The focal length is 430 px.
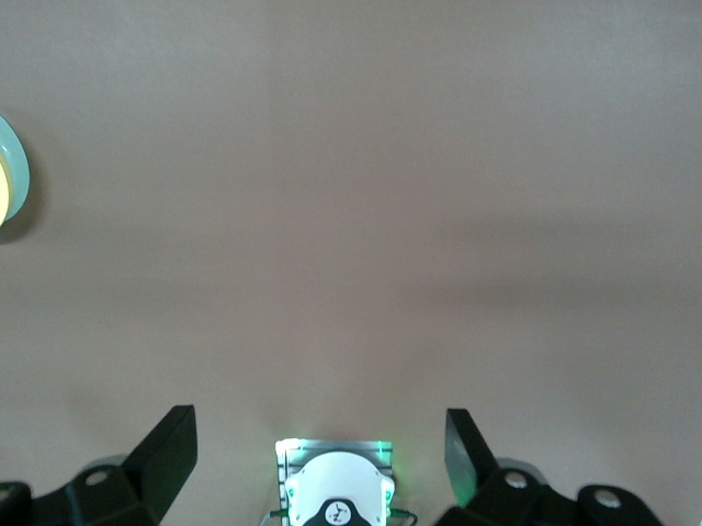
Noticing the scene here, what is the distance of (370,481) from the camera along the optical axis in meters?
0.68

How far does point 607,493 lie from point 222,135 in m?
0.54

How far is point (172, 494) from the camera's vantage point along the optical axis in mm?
131

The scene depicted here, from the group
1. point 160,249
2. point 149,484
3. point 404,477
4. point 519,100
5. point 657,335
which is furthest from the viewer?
point 404,477

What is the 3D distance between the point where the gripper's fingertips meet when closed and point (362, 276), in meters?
0.45

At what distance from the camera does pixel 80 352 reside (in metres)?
0.65

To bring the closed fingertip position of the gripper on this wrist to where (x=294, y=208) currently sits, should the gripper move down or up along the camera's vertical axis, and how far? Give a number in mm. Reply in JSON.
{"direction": "up", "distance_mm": 135}

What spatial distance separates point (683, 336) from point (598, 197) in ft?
0.89

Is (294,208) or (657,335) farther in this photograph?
(657,335)

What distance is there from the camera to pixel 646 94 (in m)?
0.52

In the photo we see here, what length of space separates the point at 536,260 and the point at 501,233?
6.7cm

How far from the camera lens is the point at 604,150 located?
54.6cm

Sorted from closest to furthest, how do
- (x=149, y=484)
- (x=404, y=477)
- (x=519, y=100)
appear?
(x=149, y=484) < (x=519, y=100) < (x=404, y=477)

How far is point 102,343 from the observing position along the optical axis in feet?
2.12

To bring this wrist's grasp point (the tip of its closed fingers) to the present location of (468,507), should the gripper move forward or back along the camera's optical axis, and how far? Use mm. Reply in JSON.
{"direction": "back", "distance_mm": 70}

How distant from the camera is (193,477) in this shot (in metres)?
0.73

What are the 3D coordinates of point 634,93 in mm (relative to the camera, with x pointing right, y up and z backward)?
(349, 213, -523)

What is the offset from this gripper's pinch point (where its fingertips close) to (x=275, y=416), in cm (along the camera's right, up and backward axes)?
(-11.6, -18.8, -52.6)

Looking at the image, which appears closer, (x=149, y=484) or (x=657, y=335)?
(x=149, y=484)

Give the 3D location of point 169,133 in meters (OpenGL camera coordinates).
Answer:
(-0.236, 0.169, -0.541)

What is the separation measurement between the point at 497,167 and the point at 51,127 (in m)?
0.58

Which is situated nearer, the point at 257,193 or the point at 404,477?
the point at 257,193

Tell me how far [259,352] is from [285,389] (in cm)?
7.7

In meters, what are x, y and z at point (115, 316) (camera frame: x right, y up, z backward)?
(-0.356, -0.077, -0.630)

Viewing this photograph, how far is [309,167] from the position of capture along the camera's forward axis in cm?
55.4

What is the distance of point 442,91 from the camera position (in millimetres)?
523
